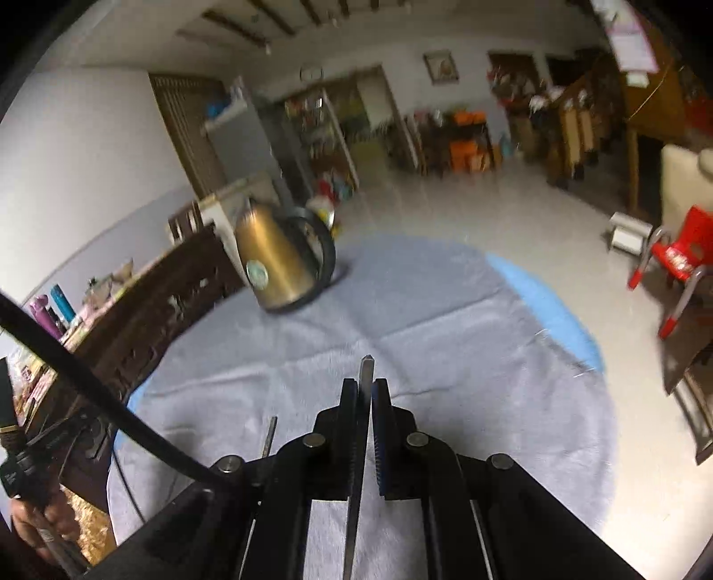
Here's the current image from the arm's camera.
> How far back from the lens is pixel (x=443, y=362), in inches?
Approx. 12.4 in
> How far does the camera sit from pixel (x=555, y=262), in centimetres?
Approx. 126.7 cm
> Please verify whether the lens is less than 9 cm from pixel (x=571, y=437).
No
